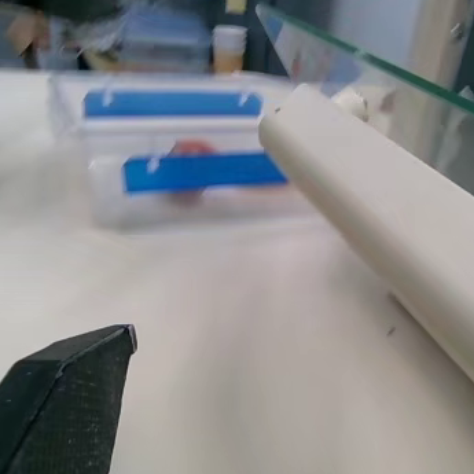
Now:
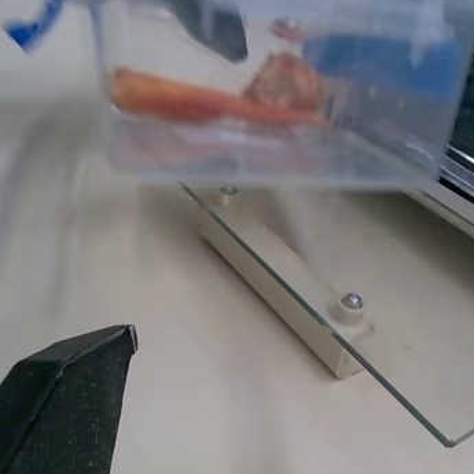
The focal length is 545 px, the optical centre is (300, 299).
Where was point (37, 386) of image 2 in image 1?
on the gripper
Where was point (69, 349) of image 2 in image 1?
on the gripper
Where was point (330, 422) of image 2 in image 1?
out of view
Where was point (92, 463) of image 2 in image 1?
on the gripper
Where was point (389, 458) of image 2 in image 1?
out of view
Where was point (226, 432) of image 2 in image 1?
out of view
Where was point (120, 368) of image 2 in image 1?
on the gripper
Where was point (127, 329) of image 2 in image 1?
on the gripper
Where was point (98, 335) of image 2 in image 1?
on the gripper
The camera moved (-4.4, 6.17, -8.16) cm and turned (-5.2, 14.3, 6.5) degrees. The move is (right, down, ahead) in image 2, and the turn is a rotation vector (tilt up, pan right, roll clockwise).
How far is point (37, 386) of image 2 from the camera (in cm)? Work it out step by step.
Same point in image 1: it moves with the camera, so can't triangulate
Estimated depth ≈ 7.0 cm
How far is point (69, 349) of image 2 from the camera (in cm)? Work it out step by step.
Same point in image 1: it moves with the camera, so can't triangulate
Estimated depth ≈ 8.2 cm
